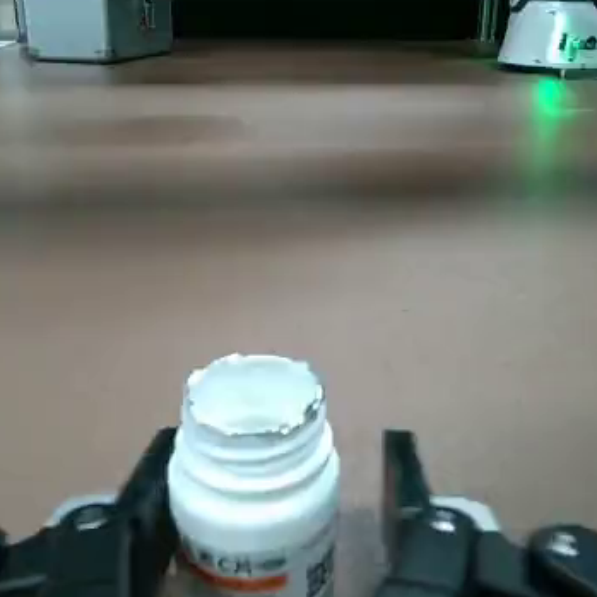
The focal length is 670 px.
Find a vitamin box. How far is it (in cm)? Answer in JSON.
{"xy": [252, 500], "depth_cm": 11.3}
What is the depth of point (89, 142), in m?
0.56
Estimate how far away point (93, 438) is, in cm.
19.7
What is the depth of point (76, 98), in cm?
76.7
